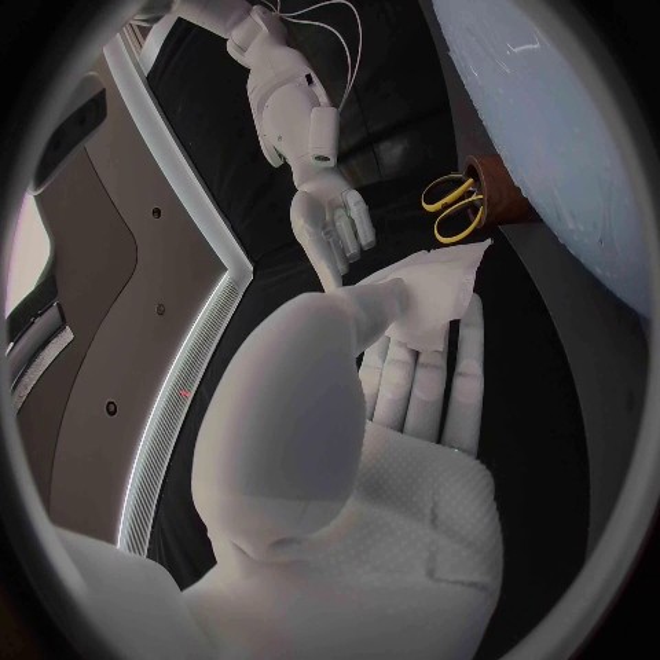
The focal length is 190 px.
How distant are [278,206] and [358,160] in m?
0.599

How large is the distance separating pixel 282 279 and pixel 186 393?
36.44 inches

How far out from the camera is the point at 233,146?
2.898ft

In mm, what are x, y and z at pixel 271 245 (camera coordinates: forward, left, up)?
(1390, 490, 550)

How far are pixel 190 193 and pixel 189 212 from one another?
12.7cm

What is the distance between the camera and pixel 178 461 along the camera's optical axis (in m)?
0.828

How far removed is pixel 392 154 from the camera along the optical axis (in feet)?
2.716

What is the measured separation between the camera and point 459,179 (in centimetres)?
20.8

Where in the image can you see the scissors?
[451,200]

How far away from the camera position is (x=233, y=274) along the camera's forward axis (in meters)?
1.358

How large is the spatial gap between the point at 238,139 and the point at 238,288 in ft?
2.958

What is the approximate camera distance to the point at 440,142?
2.271ft

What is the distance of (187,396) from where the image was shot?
100.3cm

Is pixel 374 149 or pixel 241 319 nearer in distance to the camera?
pixel 374 149

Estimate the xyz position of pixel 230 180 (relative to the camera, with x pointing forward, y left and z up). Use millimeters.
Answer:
(1054, 735, 865)

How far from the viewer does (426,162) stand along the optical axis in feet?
2.601

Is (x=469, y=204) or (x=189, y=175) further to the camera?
(x=189, y=175)

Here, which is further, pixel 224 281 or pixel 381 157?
pixel 224 281
